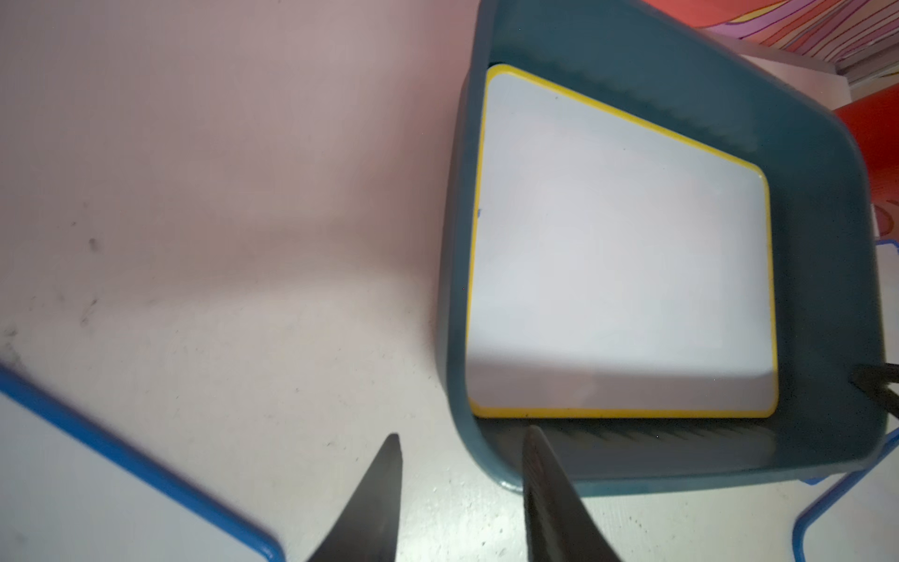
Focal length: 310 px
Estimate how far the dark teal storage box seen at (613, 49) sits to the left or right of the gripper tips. right by 10.8 cm
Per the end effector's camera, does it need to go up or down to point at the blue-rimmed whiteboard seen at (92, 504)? down
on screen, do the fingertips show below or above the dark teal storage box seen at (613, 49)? below
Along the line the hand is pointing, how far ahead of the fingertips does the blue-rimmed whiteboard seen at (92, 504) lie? approx. 1.8 cm
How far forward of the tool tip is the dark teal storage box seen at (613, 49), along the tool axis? approx. 18.5 cm
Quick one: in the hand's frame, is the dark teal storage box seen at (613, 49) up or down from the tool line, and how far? up by 12.0 cm
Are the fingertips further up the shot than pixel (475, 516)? yes
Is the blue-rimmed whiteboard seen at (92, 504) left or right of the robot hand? left
